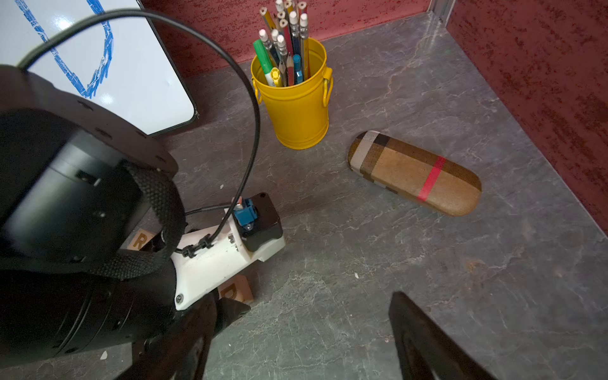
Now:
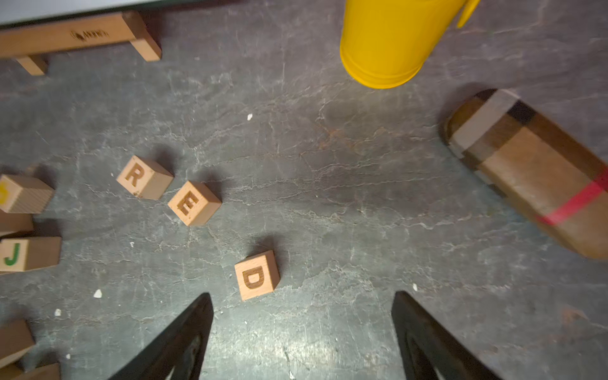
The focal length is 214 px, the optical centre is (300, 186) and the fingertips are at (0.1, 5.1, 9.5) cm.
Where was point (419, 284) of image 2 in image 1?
[359, 272]
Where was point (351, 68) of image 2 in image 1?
[284, 141]
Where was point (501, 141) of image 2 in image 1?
[375, 158]
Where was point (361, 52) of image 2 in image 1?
[286, 131]
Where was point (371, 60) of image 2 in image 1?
[290, 134]
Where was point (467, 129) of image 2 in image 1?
[356, 157]
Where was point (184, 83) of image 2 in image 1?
[176, 176]
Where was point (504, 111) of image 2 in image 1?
[372, 141]
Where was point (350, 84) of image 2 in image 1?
[285, 150]
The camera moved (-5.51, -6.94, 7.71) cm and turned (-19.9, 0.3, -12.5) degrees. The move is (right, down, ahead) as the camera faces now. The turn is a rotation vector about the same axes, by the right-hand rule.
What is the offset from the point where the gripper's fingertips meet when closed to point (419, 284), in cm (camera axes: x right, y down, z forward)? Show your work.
Same point in image 1: (359, 272)
Lens distortion: small
Corrected for the turn = (359, 272) rotated by (19.9, -0.3, 12.5) degrees = (342, 203)
Parallax in y = 203 - 284 = -81 px
Pixels from centre = 203 - 186 = 17 px
Depth = (focal length * move down - pixels from centre * move ahead) / parallax = (214 * (-6.94) - 17 * 7.71) / (-81) = (-1485.16 - 131.07) / (-81) = -1616.23 / (-81) = 20.0 cm
Right of the camera: about 11.2 cm
Down from the camera: about 8.6 cm
From the fingertips = (right, down, depth) - fingertips = (11.2, 8.6, 20.0) - (0.1, 5.1, 9.5) = (11.1, 3.5, 10.5) cm
If I closed now, would that point be between the fingertips? no
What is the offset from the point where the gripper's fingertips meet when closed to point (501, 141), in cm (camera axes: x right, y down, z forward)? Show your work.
Same point in image 1: (375, 158)
Lens distortion: small
Corrected for the turn = (375, 158) rotated by (19.9, -0.3, 12.5) degrees = (394, 96)
Parallax in x = 394 - 501 = -107 px
Pixels from centre = 394 - 300 = 94 px
Depth = (focal length * move right - pixels from centre * move ahead) / parallax = (214 * (-5.51) - 94 * 7.71) / (-107) = (-1179.14 - 724.74) / (-107) = -1903.88 / (-107) = 17.8 cm
Right of the camera: about 16.8 cm
Down from the camera: about -3.5 cm
From the fingertips = (right, down, depth) - fingertips = (16.8, -3.5, 17.8) - (0.1, 5.1, 9.5) = (16.7, -8.6, 8.3) cm
If I closed now, would that point be between the fingertips? no
